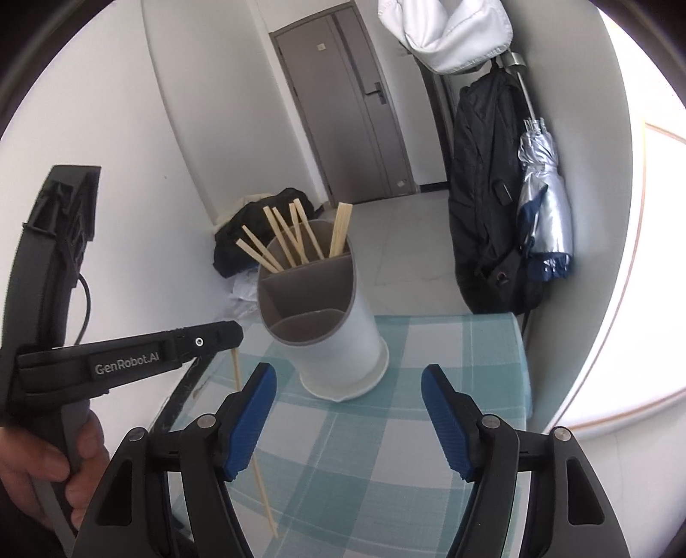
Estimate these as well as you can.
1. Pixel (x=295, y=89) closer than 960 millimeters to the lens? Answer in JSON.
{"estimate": false}
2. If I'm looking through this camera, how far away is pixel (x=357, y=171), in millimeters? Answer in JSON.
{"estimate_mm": 2290}
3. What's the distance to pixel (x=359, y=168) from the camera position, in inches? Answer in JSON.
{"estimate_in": 89.5}
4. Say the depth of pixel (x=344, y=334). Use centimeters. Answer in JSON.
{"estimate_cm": 23.9}
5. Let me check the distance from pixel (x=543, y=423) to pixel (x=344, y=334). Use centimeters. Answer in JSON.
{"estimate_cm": 46.8}
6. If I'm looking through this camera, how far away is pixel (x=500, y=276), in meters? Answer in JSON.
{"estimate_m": 0.367}
